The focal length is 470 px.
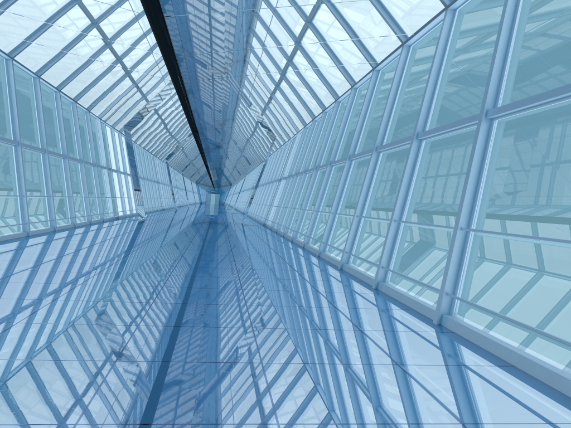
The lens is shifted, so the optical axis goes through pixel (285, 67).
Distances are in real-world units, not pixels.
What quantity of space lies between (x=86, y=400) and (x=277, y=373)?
1212mm

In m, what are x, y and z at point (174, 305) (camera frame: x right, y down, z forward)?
(-1.18, 2.54, 5.03)

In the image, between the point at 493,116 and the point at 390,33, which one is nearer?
the point at 493,116

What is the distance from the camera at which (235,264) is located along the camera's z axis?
27.8ft

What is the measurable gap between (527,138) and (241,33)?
3804 centimetres

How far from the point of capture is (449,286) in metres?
4.92

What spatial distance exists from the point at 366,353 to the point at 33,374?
2373 millimetres

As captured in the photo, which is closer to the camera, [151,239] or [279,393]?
[279,393]

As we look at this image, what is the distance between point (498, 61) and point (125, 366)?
4.90 meters

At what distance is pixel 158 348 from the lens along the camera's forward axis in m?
3.57

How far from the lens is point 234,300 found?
545 cm

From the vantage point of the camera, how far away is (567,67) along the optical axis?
43548 millimetres

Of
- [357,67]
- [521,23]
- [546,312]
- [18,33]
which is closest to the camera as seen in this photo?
[18,33]

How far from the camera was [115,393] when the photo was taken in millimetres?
2728

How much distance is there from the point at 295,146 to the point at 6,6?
16.7 m

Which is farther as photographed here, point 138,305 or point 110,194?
point 110,194

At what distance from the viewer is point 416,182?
29077 millimetres

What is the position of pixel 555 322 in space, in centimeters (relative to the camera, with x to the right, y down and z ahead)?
(2037, 1935, 3567)

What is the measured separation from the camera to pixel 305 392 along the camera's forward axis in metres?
2.89

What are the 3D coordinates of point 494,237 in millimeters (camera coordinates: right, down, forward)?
(14971, 12206, 33845)

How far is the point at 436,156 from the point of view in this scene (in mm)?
31862

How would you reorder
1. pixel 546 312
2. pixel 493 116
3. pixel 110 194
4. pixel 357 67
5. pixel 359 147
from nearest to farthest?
pixel 493 116
pixel 357 67
pixel 110 194
pixel 359 147
pixel 546 312

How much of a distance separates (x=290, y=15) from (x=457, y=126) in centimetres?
294
